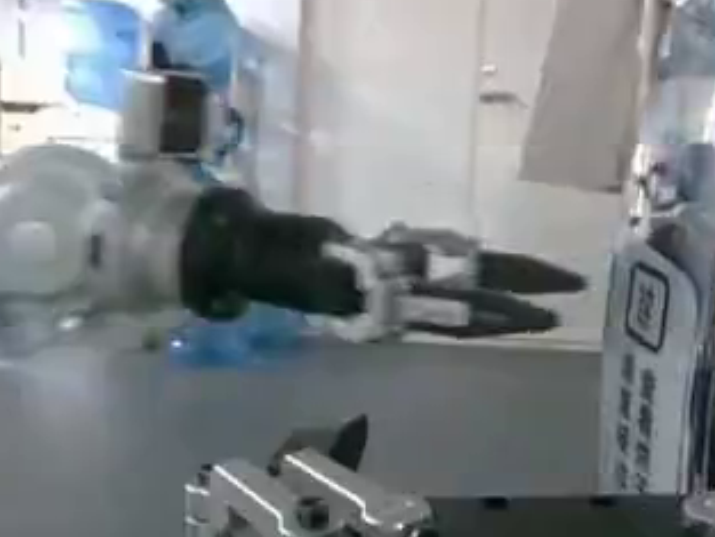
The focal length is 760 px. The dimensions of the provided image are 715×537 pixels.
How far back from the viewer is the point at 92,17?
2714mm

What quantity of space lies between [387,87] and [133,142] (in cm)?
297.3

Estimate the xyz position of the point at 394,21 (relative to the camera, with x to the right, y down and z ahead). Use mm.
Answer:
(163, -1054, 3241)

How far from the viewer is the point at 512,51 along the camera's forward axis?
3.174m

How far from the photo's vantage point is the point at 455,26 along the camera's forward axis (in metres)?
3.210

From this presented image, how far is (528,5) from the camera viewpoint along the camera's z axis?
313.1 centimetres

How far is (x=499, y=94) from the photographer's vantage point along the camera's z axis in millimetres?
3208

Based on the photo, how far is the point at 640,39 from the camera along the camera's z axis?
128.6 cm

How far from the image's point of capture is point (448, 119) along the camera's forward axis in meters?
3.270

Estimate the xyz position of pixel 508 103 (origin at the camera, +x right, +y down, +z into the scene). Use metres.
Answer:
(0.656, -0.714, 3.217)

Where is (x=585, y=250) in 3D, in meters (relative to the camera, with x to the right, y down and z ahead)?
(1.004, -0.080, 3.216)

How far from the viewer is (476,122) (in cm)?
325.2

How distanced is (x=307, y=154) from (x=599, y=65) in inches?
84.49

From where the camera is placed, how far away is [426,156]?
3305 millimetres
